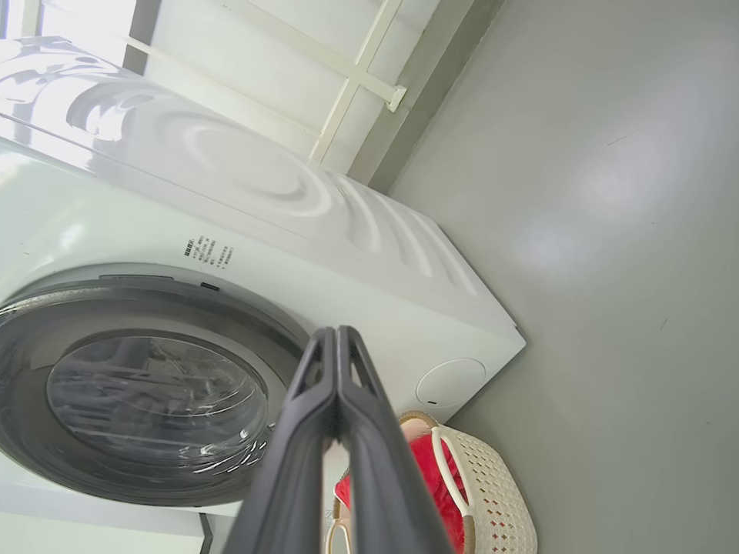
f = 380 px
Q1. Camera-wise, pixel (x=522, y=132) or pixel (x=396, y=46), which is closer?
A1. pixel (x=522, y=132)

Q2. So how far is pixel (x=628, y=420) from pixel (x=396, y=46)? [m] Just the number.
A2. 1.286

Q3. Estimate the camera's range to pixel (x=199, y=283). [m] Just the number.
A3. 0.404

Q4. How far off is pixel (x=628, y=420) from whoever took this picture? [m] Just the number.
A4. 0.452

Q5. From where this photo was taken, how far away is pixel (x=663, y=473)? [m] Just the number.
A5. 0.403

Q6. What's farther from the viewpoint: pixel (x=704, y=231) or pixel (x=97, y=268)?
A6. pixel (x=704, y=231)

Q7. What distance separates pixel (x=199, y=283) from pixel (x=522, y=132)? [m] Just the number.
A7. 0.705

